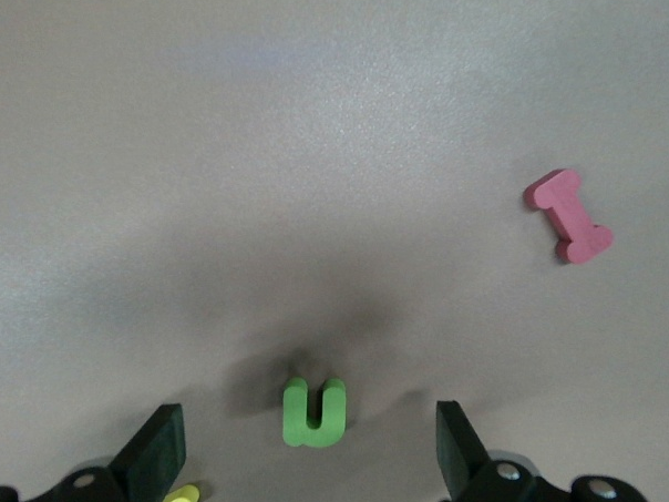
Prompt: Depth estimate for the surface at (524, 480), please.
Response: 9.9 centimetres

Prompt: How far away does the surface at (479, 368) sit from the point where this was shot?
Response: 16.2 centimetres

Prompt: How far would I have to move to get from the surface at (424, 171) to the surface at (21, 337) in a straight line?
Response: 16.1 centimetres

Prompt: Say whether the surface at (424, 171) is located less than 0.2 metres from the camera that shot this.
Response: Yep

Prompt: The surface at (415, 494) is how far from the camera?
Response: 16.9 centimetres

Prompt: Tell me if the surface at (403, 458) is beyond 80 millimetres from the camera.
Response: Yep

